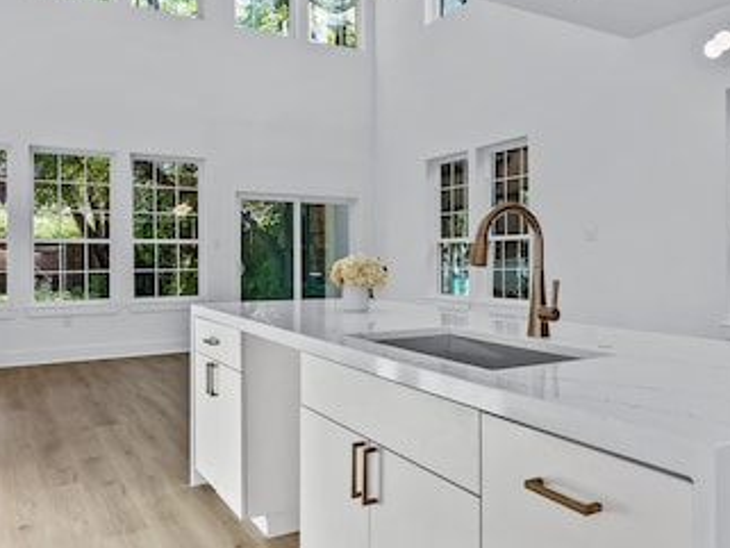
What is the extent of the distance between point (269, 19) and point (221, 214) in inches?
98.4

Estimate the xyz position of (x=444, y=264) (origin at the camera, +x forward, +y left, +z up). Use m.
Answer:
(7.33, -0.92, 0.11)

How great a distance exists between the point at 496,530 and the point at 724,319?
3987 millimetres

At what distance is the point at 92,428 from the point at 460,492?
3.60 meters

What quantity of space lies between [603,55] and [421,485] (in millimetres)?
4841

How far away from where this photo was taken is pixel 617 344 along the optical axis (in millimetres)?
1615

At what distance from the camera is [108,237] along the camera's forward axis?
7124 millimetres

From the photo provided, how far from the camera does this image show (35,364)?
6725mm

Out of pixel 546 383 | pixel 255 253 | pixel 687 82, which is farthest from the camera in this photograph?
pixel 255 253

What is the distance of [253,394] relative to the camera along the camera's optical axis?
2522mm

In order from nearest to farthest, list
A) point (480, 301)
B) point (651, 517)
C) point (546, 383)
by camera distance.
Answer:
1. point (651, 517)
2. point (546, 383)
3. point (480, 301)

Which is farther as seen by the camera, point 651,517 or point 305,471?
point 305,471

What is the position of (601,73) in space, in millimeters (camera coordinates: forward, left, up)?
(5266, -1973, 1663)

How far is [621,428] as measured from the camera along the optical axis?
2.83 ft

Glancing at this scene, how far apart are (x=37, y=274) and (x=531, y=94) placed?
5.14 metres

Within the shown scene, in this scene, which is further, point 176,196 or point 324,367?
point 176,196

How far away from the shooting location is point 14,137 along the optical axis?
21.8 feet

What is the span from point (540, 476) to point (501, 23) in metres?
6.02

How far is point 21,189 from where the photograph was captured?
22.0 feet

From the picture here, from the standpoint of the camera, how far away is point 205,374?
2933 mm

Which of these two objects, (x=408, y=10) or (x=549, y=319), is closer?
(x=549, y=319)

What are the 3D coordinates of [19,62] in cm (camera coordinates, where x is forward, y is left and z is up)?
(666, 335, 208)

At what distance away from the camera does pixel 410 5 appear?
7.68 metres
